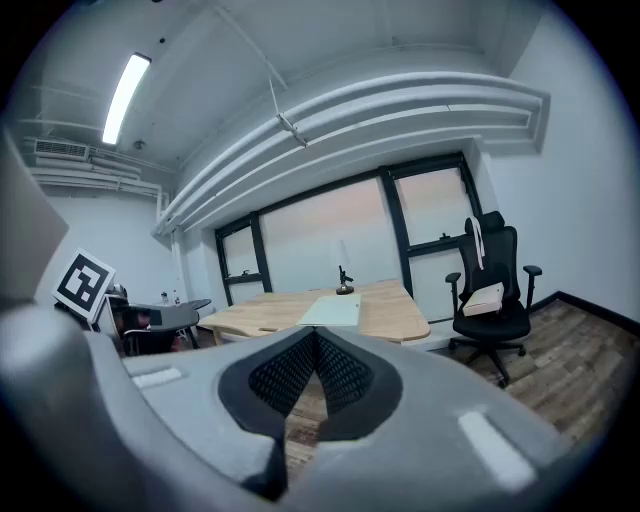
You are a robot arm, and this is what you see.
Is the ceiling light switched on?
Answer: Yes, the ceiling light is on.
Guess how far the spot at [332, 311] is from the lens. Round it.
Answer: 0.6 m
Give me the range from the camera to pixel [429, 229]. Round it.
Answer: 1.3 m
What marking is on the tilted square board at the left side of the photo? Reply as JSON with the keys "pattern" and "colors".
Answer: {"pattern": "blocky square marker code", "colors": ["black", "white"]}
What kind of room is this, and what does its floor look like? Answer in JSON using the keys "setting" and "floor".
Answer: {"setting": "office-like room", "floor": "wood-look planks"}
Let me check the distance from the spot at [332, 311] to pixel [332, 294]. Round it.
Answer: 0.5 m
